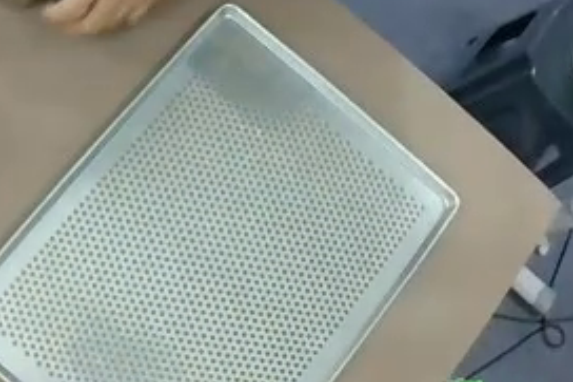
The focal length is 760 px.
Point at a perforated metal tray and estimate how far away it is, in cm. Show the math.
Location: (203, 273)
Edge pixels: (81, 161), (335, 373)
Span in pixels = √((335 - 81)² + (373 - 161)²) = 331 px
Physical span ≈ 30.5 cm
Depth = focal length × physical span / span in pixels = 760 × 30.5 / 331 = 70.0 cm
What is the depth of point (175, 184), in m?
0.70
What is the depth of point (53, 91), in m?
0.70
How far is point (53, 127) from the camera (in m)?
0.69
